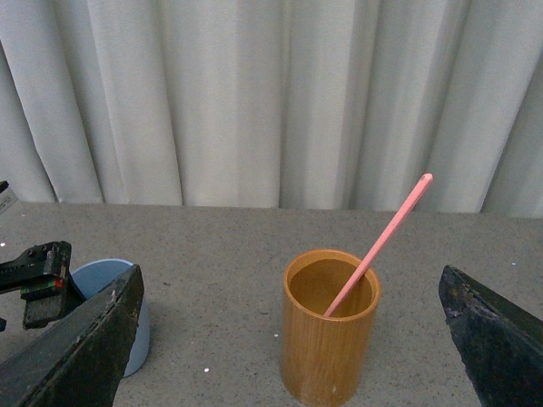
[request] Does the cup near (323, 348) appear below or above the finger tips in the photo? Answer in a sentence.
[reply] In the photo, the cup near (323, 348) is below the finger tips.
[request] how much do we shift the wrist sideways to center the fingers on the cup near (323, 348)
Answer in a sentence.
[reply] To line the gripper up with the cup near (323, 348), it needs to move 4.8 centimetres right.
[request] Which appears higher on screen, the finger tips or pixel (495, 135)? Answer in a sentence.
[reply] Pixel (495, 135) is higher in the 2D image.
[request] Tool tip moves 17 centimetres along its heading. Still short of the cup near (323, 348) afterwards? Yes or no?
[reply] no
